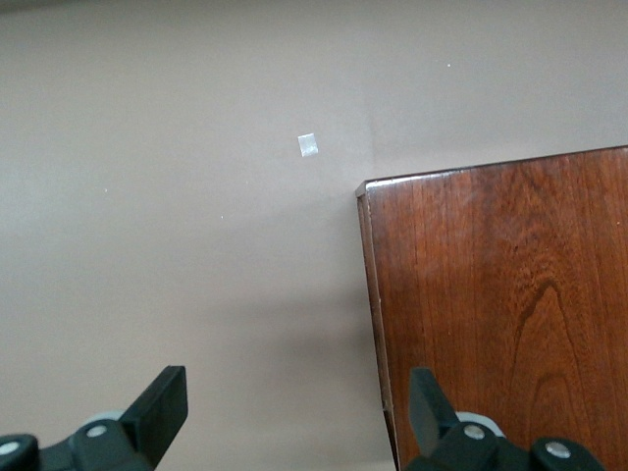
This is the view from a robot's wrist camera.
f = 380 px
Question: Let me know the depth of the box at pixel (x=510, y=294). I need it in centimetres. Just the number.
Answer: 35.1

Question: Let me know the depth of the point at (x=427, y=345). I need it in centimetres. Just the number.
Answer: 35.8

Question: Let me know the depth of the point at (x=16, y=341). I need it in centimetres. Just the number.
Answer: 59.7

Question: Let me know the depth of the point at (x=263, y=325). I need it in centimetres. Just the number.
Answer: 57.6

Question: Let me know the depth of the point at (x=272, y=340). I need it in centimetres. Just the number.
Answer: 57.7

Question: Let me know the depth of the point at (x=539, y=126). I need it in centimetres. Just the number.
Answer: 53.6

